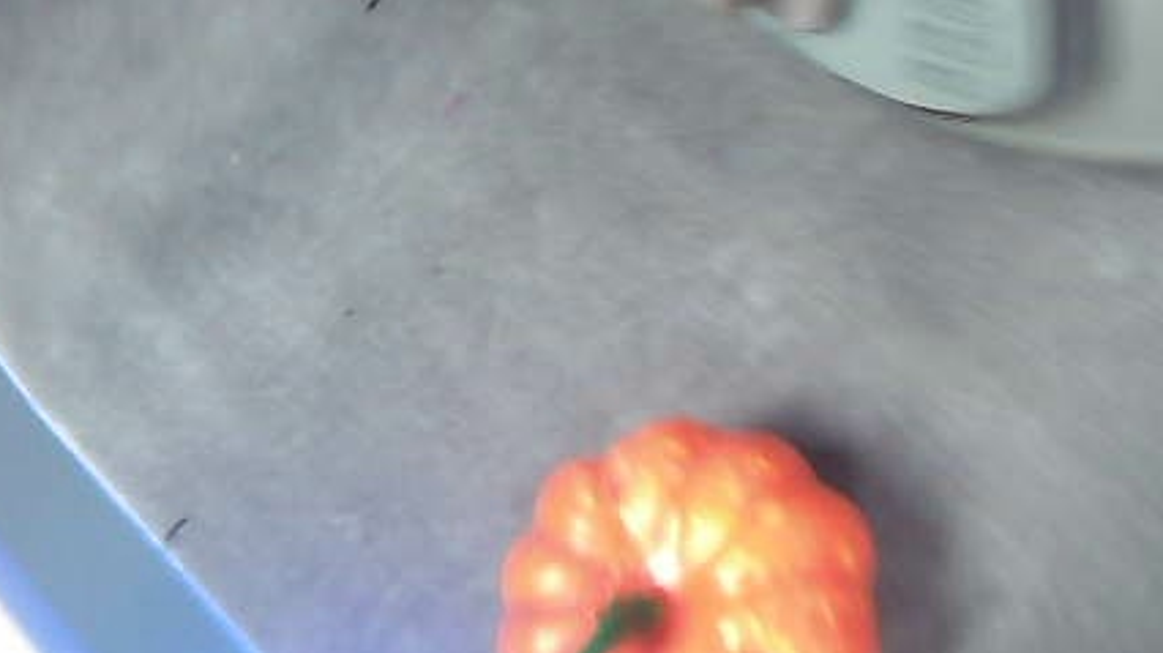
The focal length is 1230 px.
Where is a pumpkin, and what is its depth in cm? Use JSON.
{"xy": [689, 616], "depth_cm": 25.1}
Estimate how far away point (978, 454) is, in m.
0.286
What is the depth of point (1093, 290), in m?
0.284
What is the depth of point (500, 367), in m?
0.323
